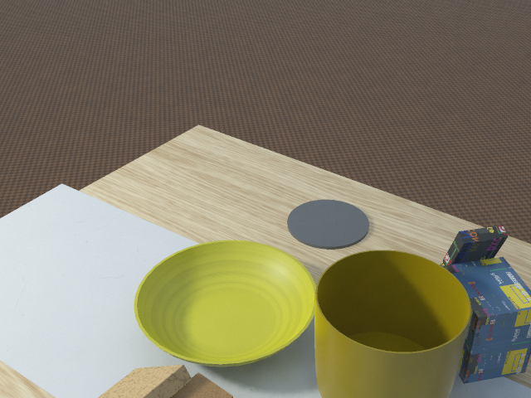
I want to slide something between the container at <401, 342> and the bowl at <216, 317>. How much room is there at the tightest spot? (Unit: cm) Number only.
1.2

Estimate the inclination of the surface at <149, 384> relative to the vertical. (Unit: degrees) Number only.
53

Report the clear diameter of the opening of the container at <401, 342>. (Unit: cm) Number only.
12.6

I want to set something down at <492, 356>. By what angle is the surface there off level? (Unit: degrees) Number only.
90

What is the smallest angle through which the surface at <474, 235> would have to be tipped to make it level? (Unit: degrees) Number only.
21

